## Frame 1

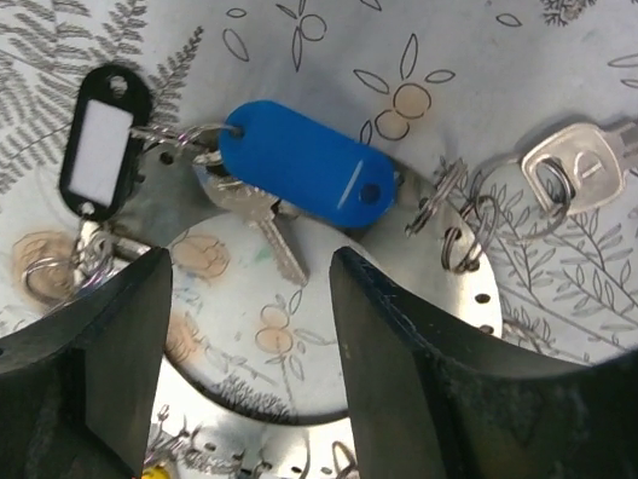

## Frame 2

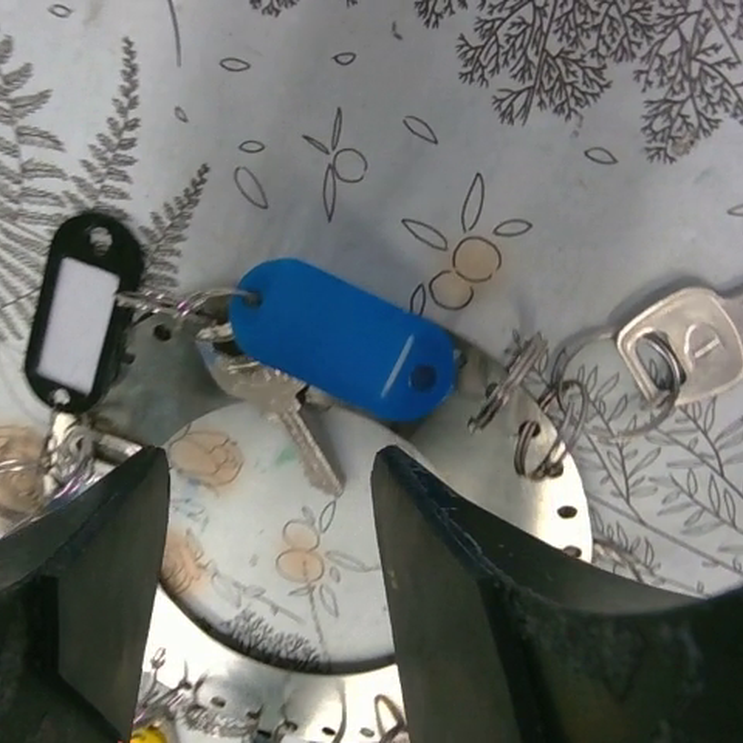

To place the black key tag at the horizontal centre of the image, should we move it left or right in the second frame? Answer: right
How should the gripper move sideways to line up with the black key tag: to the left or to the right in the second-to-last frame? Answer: left
